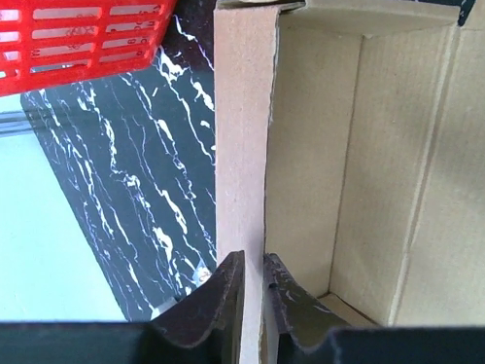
Which side of the image centre is crowded by the box at x=393, y=141, right or left?
right
Hooking the box at x=393, y=141 and towing it leftward across the picture would take it which way, toward the centre or away from the centre?
toward the centre
